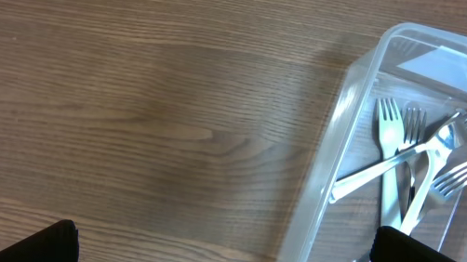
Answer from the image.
Which side of the fingers is the fork at (450, 183) on, and how far over?
A) 24 cm left
B) 24 cm right
B)
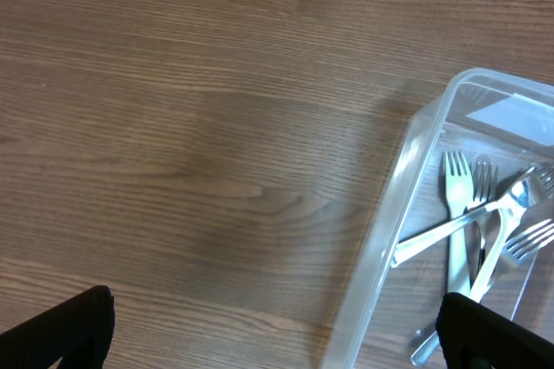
Which side of the fingers is the metal fork at (524, 245) on, and how far over?
A) 24 cm left
B) 24 cm right
B)
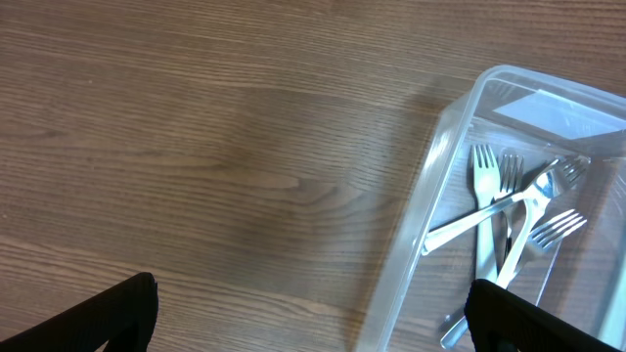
Which side of the fingers is the metal fork at (549, 234) on, and how far over?
A) 24 cm right
B) 24 cm left
A)
